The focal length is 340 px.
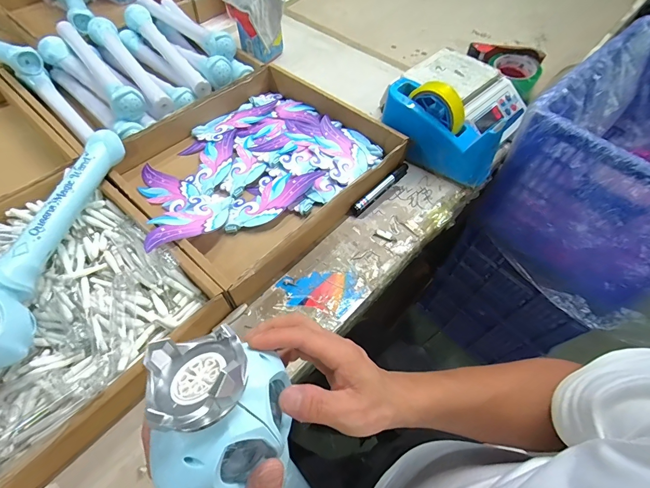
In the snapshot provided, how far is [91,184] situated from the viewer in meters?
0.472

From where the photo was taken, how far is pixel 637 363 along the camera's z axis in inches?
10.98

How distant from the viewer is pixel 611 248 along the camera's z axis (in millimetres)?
503

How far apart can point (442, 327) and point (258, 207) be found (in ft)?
2.832

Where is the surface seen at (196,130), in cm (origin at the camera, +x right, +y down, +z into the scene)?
(-23.9, -21.2, 63.0)

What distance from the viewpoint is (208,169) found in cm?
57.0

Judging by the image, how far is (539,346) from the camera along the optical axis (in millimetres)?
855

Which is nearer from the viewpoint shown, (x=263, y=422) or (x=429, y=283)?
(x=263, y=422)

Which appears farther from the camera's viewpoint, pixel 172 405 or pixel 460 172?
pixel 460 172

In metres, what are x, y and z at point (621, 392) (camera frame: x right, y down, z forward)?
(0.212, 0.106, 0.242)

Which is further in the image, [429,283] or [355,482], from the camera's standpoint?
[429,283]

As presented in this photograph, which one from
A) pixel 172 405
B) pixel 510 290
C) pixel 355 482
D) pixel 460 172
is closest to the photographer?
pixel 172 405

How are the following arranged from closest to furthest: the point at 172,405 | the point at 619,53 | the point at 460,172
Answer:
the point at 172,405, the point at 460,172, the point at 619,53

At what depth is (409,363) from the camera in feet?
1.887

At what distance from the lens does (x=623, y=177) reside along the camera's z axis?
49.2 cm

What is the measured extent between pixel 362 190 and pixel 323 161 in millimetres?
92

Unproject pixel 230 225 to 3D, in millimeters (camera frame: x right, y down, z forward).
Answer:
(-141, -28, 507)

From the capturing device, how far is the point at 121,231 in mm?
481

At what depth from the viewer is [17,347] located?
0.349m

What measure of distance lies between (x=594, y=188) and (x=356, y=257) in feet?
1.240

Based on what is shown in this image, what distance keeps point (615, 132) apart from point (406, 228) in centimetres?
79.3

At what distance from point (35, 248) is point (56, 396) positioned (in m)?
0.170

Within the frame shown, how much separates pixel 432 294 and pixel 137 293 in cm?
88.2
